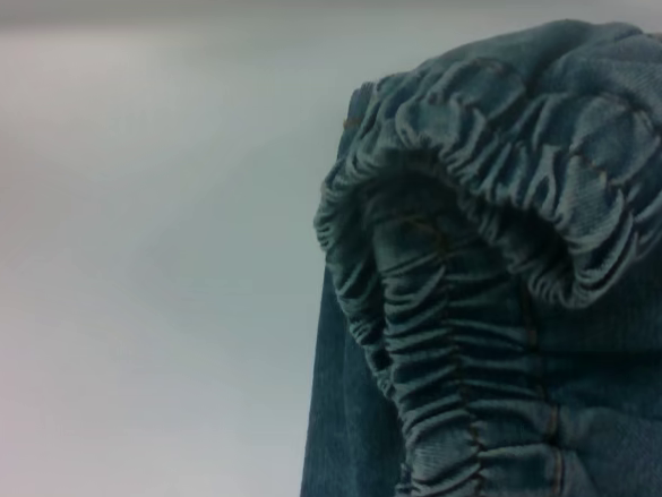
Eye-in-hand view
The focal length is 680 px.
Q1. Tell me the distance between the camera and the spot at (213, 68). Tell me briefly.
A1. The depth at the spot at (213, 68) is 26.6 centimetres.

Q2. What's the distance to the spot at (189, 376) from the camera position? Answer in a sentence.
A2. As far as I can tell, the spot at (189, 376) is 24.2 centimetres from the camera.

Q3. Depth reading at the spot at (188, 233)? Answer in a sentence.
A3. The camera is separated from the spot at (188, 233) by 25.3 centimetres.

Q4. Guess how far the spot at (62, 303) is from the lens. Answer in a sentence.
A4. The spot at (62, 303) appears at a camera distance of 24.8 centimetres.

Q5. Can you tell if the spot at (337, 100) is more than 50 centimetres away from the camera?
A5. no

